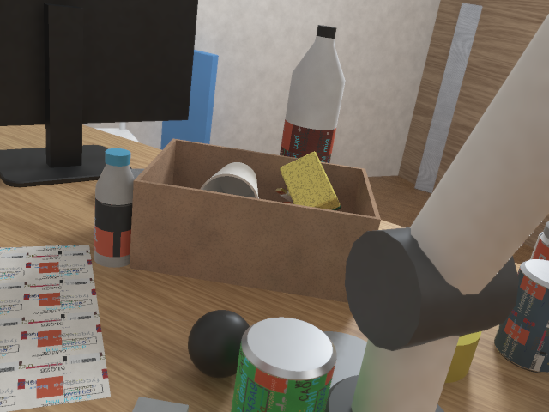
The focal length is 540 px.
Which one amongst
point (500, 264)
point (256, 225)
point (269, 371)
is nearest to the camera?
point (500, 264)

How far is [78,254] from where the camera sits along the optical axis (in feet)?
2.318

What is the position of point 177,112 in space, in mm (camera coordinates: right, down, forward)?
(-196, -189, 1087)

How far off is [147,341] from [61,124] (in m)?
0.518

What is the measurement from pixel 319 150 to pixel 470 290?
1.787 feet

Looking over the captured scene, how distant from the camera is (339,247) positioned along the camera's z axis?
664 millimetres

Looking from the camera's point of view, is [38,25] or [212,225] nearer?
[212,225]

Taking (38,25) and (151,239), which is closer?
(151,239)

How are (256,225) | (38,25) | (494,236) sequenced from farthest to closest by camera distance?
(38,25)
(256,225)
(494,236)

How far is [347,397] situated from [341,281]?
21.9 cm

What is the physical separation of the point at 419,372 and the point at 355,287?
0.256ft

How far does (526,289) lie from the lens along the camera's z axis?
593 millimetres

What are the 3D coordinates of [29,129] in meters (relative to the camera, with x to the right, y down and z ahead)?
(-0.528, -0.165, 1.165)

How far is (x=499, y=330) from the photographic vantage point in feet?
2.086

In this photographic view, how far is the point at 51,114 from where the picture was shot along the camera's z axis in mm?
913

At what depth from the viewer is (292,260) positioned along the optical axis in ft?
2.214

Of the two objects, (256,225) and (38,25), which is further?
(38,25)

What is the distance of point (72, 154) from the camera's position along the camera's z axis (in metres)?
0.962

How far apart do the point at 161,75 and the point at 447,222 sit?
80.5 cm

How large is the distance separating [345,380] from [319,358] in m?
0.112

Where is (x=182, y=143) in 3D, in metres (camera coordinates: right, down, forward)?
(-0.142, -0.095, 0.830)

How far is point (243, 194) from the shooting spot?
2.607 feet

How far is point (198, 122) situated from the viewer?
2908mm
